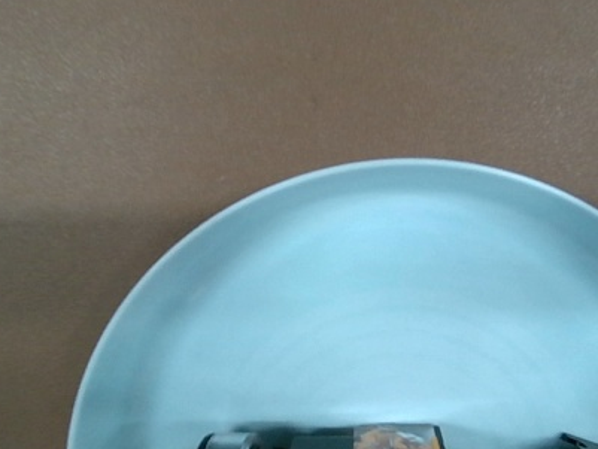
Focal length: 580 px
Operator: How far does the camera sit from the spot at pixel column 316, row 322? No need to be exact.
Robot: approx. 6 in
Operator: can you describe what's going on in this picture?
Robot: a pale blue plate sits on a plain brown surface and fills much of the lower part of the view. a dark object with a patterned, partly orange section pokes in at the bottom edge, and there's another small dark bit near the bottom right corner. the rest of the surface looks empty.
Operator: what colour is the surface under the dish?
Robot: brown
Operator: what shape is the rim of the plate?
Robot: round and curved
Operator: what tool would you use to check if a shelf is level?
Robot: a spirit level
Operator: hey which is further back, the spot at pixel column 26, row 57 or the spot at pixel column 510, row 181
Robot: the spot at pixel column 26, row 57
